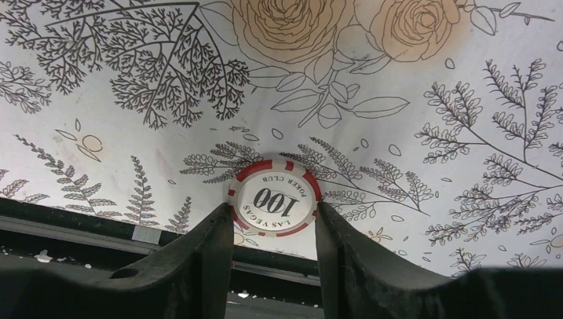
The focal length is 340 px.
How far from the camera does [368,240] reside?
0.101m

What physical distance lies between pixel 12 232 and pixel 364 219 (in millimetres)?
166

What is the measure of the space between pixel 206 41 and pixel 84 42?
0.132 feet

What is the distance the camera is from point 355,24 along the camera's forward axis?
11.2 cm

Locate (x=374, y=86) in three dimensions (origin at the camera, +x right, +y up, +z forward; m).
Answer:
(0.033, 0.026, 0.123)

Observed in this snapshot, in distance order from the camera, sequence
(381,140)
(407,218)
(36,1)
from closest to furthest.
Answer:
(36,1)
(381,140)
(407,218)

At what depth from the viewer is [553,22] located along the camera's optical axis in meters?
0.114

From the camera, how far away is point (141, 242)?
163 mm

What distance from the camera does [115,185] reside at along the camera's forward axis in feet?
0.464

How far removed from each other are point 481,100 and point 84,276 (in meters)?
0.194

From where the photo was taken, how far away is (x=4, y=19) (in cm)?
10.7

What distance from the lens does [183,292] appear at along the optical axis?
61 mm

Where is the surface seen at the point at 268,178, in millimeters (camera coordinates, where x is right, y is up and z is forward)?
(-6, -8, 141)

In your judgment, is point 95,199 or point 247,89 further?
point 95,199

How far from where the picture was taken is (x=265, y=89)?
0.122 metres

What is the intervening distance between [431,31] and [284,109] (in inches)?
2.19

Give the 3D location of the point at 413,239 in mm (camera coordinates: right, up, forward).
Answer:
(64, -39, 164)

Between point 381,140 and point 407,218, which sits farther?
point 407,218

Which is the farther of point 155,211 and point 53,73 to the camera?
point 155,211

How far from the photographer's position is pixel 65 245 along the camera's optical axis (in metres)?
0.162

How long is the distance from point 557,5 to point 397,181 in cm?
7.9

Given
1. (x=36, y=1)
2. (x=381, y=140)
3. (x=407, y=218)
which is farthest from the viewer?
(x=407, y=218)

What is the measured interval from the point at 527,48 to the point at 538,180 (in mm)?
62
